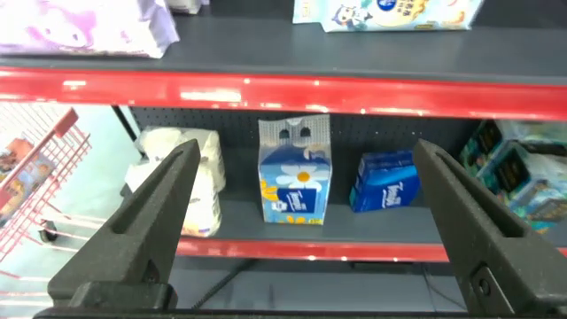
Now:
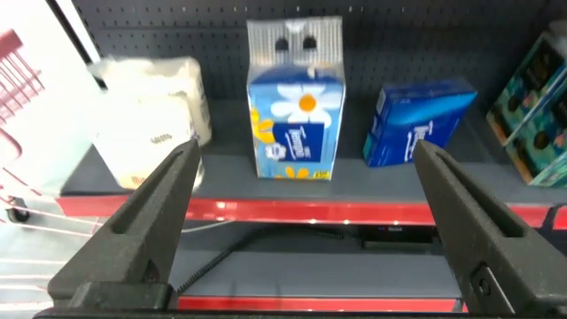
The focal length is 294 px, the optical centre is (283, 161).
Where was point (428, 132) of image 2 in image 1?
[399, 189]
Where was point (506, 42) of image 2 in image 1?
hidden
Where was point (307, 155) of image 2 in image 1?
[304, 208]
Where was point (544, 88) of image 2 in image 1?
[489, 154]
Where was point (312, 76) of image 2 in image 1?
[307, 157]
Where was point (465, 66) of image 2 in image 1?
[434, 125]
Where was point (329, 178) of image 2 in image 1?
[321, 223]
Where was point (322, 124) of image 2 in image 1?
[314, 189]
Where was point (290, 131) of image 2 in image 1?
[290, 193]
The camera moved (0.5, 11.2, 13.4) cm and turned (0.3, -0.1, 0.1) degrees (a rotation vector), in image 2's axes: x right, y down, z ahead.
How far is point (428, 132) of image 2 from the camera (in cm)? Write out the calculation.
Match in image 1: (399, 189)
Lens distortion: small
Without the rotation = (399, 189) rotated by (-0.3, 0.1, -0.1) degrees = (400, 190)
Parallax in y = 190 - 132 = 58 px
Pixels from centre = 190 - 161 = 29 px
Depth = (focal length * move down - pixels from centre * move ahead) / parallax = (294 * 11.2 - 29 * 13.4) / 58 = (3292.8 - 388.6) / 58 = 2904.2 / 58 = 50.1 cm
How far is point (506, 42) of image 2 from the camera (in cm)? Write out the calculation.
Match in image 1: hidden, so can't triangulate
Depth ~ 58.4 cm
